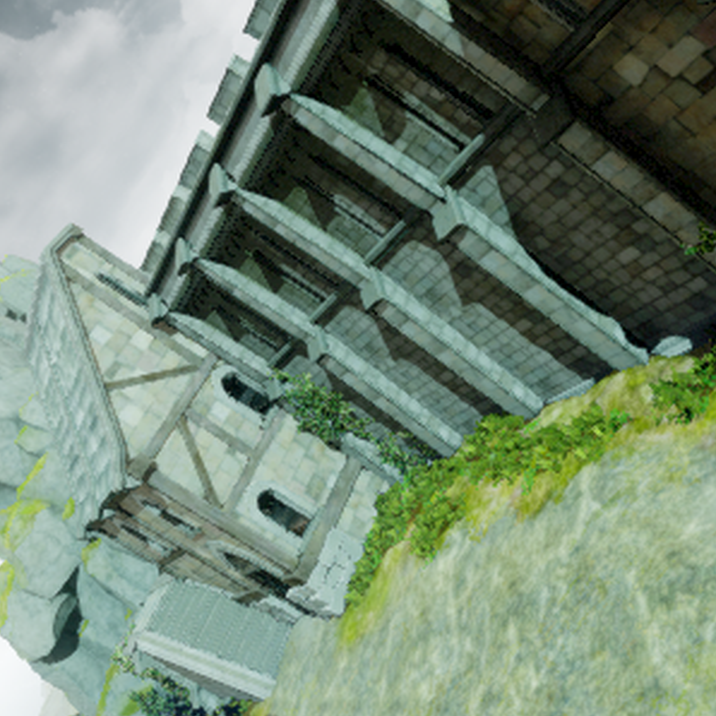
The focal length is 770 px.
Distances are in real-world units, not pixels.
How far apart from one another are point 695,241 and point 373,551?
13824mm

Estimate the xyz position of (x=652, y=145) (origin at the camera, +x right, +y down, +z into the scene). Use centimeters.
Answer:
(502, -366, 1262)

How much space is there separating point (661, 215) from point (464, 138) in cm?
391

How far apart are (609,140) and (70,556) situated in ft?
103

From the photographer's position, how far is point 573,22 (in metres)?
11.6

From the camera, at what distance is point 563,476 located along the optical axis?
16193mm

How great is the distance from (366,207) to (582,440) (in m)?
6.76

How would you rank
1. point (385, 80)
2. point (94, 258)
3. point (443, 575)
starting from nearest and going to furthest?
point (385, 80)
point (443, 575)
point (94, 258)

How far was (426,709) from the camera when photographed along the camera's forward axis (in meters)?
17.0

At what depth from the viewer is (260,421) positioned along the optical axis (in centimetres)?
2504

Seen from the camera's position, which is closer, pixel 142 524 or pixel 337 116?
pixel 337 116

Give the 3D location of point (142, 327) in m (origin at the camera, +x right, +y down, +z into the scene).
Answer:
(-6.75, -1.09, 24.42)

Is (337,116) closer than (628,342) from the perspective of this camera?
Yes

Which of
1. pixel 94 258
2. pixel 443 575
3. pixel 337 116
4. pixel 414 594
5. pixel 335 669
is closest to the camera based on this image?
pixel 337 116

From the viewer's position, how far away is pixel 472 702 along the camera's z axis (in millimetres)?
15386

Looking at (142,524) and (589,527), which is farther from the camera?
(142,524)

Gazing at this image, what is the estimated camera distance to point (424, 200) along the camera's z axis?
15.6 metres

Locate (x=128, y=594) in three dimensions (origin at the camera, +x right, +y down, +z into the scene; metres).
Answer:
(-9.84, 9.79, 35.36)

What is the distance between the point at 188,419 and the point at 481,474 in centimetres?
940

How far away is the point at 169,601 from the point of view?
3027cm

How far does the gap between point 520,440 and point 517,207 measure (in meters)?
5.86

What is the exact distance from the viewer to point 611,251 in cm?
1475

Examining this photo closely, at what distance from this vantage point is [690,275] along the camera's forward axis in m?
14.3
